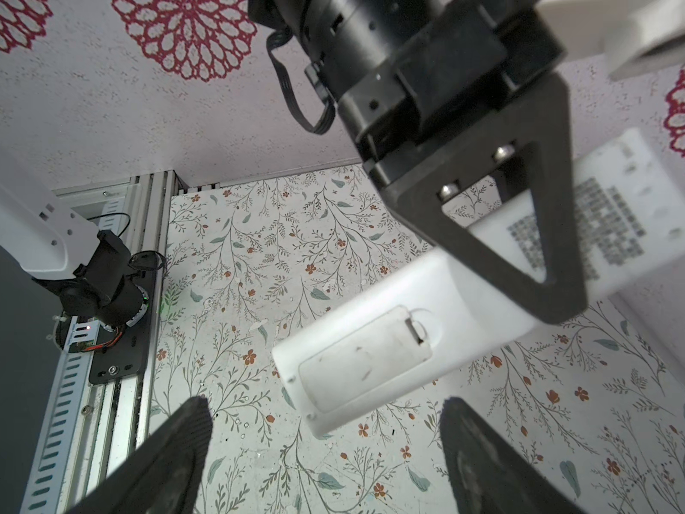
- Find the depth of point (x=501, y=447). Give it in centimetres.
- I'd estimate 7.3 cm.
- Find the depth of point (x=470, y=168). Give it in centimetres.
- I'd estimate 10.3 cm.
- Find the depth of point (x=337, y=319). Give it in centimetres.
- I'd estimate 13.7 cm.
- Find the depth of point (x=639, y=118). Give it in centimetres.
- I'd estimate 44.6 cm.
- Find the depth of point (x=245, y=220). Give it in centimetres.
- I'd estimate 54.7 cm.
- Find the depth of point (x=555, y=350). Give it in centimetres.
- I'd estimate 43.9 cm.
